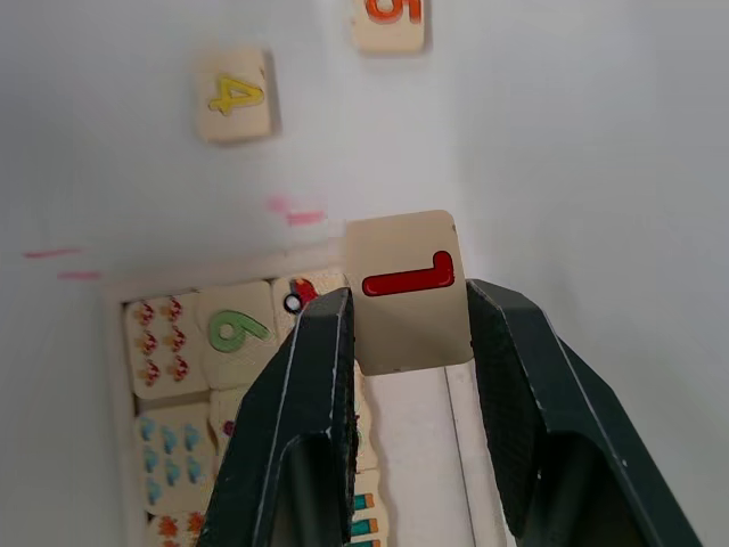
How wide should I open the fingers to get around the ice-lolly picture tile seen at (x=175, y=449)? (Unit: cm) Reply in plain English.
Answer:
The true width of the ice-lolly picture tile seen at (x=175, y=449) is 2.7 cm.
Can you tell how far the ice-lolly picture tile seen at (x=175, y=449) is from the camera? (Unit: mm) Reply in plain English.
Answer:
The ice-lolly picture tile seen at (x=175, y=449) appears at a camera distance of 154 mm.
